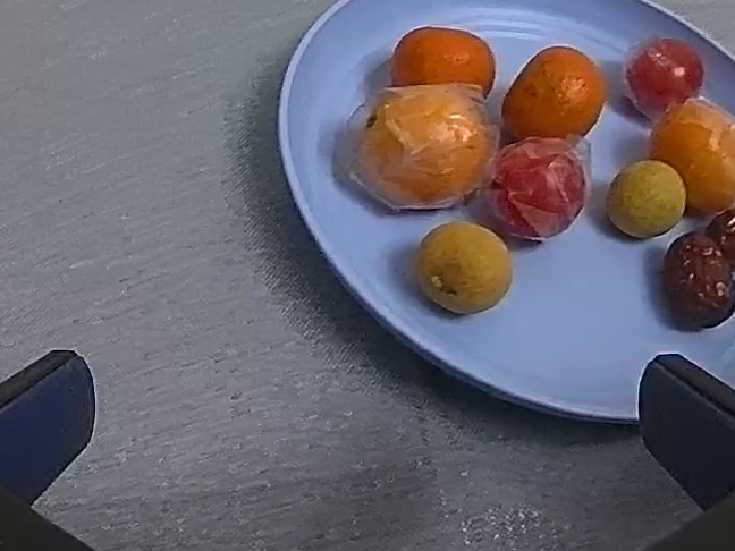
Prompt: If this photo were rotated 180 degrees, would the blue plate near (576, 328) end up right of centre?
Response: No

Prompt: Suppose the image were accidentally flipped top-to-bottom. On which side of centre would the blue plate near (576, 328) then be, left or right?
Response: Right

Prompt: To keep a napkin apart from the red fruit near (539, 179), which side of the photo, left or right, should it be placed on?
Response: Left

